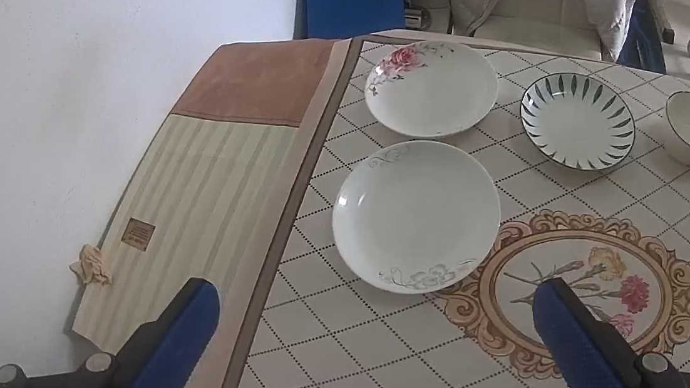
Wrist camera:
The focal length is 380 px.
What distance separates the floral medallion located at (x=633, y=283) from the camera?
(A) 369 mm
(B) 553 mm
A
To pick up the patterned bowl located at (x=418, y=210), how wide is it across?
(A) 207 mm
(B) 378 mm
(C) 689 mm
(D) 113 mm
A
